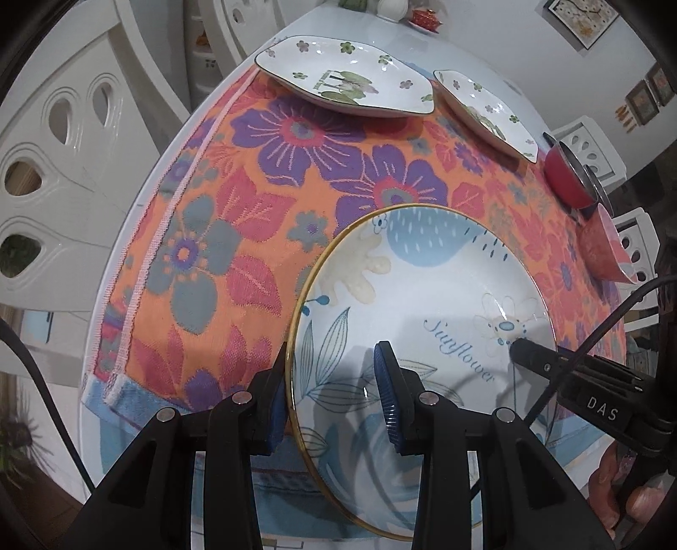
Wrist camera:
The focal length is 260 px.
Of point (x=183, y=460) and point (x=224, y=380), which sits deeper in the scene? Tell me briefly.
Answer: Between point (x=183, y=460) and point (x=224, y=380), the object deeper in the scene is point (x=224, y=380).
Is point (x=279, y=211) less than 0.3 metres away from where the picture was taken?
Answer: Yes
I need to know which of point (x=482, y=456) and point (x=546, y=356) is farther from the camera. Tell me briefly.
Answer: Of point (x=482, y=456) and point (x=546, y=356), the camera is farther from point (x=546, y=356).
